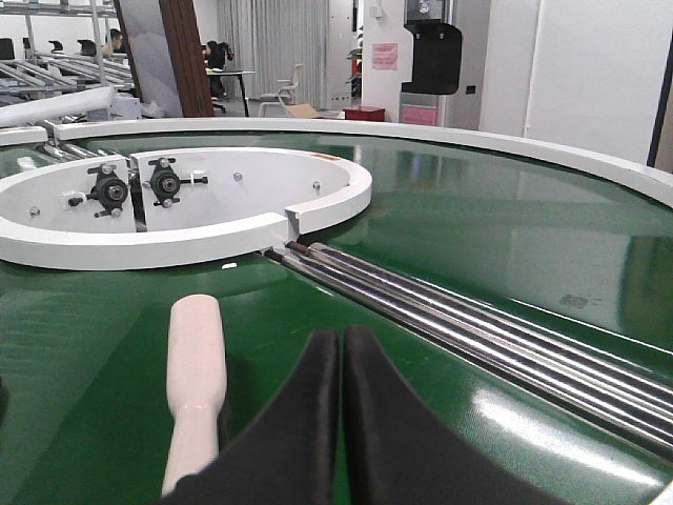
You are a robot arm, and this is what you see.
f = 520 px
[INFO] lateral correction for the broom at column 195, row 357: Left
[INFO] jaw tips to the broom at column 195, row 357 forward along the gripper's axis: 199 mm
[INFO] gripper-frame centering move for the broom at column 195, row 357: Left by 95 mm / down by 134 mm
